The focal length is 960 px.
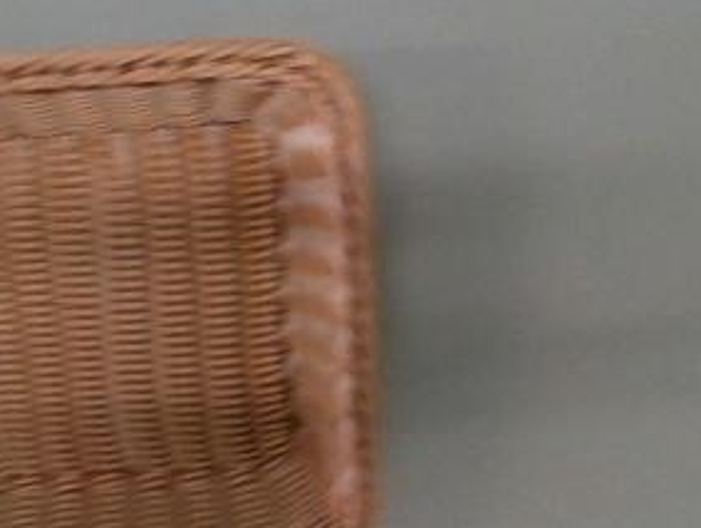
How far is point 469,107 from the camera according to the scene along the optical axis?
1.467 feet

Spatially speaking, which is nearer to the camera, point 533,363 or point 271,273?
point 271,273

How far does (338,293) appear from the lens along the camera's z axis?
404 mm

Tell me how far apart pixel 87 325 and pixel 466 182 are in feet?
0.625

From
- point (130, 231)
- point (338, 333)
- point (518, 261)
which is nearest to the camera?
point (338, 333)

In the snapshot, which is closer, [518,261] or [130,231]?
[130,231]

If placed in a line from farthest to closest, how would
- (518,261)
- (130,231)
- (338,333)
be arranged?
(518,261) → (130,231) → (338,333)

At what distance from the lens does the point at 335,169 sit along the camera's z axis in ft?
1.265

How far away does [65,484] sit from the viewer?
466 millimetres

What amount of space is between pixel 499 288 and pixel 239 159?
0.139 meters

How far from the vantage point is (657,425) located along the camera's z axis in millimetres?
499

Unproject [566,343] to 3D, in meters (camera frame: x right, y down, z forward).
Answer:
(0.106, 0.040, 0.482)

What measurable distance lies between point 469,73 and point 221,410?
196 millimetres

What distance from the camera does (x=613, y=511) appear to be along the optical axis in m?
0.510

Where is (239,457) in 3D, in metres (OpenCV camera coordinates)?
(-0.056, 0.097, 0.474)

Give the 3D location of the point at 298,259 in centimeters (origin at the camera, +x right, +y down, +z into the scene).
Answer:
(-2.4, -0.2, 43.5)

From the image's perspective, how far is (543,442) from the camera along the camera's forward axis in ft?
1.624

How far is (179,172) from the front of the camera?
435mm

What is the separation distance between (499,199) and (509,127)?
0.108 feet

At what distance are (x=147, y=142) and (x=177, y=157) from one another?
1.5 cm

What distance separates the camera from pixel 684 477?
50.8cm

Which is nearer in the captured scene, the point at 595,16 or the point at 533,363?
the point at 595,16

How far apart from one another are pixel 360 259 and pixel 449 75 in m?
0.103
